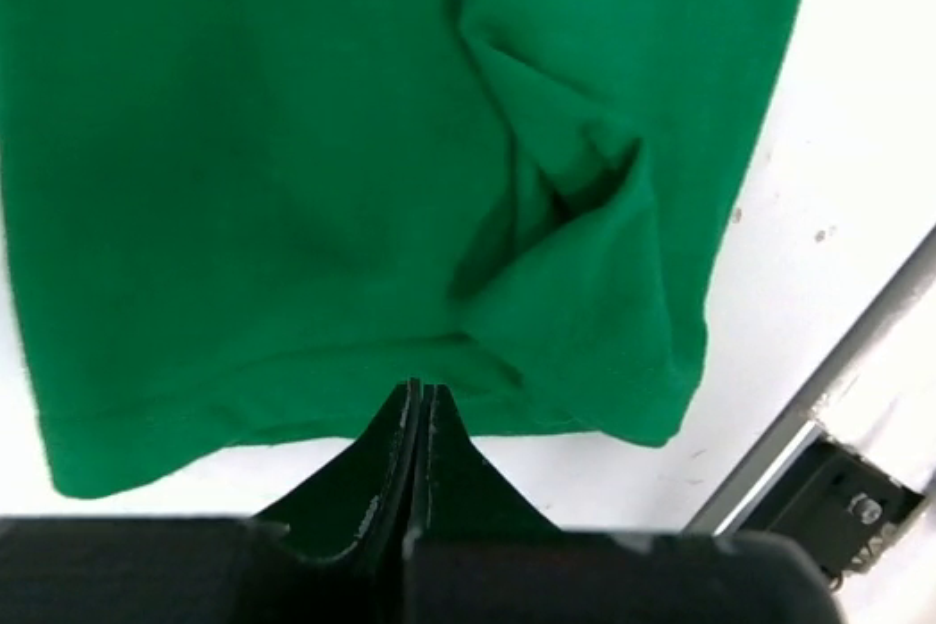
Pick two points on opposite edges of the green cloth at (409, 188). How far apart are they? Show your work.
Real span ≈ 18.4 cm
Opposite edges: (0, 188), (736, 188)
Apparent span = 736 − 0 = 736 px
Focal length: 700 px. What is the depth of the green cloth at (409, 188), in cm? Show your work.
Distance = focal length × real span ÷ apparent span = 700 × 18.4 ÷ 736 = 17.5 cm
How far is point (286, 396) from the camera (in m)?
0.19
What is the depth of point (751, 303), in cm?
23.5
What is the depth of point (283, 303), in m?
0.17
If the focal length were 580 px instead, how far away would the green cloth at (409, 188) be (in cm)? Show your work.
Distance = focal length × real span ÷ apparent span = 580 × 18.4 ÷ 736 = 14.5 cm
